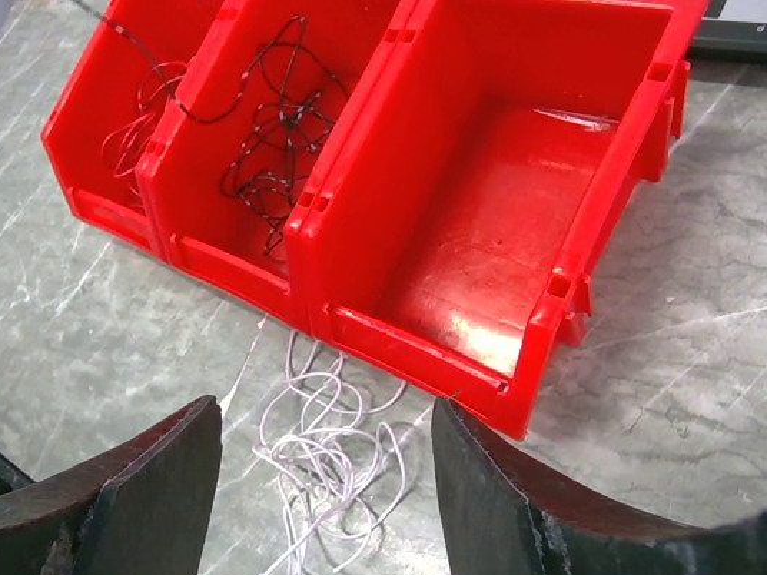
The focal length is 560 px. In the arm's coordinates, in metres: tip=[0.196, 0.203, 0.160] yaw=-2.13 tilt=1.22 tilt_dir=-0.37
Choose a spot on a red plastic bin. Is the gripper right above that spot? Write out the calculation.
Red plastic bin: at (98, 103)
Where the gripper would land: (481, 457)
Gap right in the picture ≈ -0.231 m
Gap up in the picture ≈ 0.247 m
Picture right, in the arm's axes = (cos(yaw), sin(yaw)) = (cos(-2.13), sin(-2.13)) = (-0.531, -0.848)
Picture up, in the arm's axes = (-sin(yaw), cos(yaw)) = (0.848, -0.531)
Move = gap right · picture right + gap up · picture up = -0.231 · (-0.531, -0.848) + 0.247 · (0.848, -0.531) = (0.332, 0.065) m
New position = tip + move = (0.196, 0.203) + (0.332, 0.065) = (0.528, 0.268) m
Length of the move = √(0.332² + 0.065²) = 0.338 m
Lined up (within 0.02 m)? 0.338 ≥ 0.02, so no
